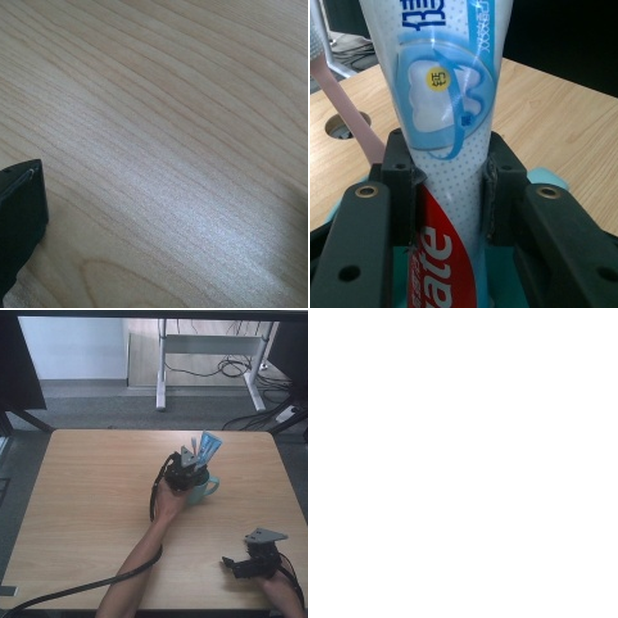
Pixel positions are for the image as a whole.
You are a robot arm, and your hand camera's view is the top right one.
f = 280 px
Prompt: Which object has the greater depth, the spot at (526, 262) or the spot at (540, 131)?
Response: the spot at (540, 131)

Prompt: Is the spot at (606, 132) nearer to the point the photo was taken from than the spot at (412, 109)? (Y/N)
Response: N

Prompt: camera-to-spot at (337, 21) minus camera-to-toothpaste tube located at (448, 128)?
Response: 149.7 centimeters

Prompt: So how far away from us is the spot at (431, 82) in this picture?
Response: 7.4 centimeters

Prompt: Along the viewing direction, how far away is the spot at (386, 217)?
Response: 6.4 centimeters

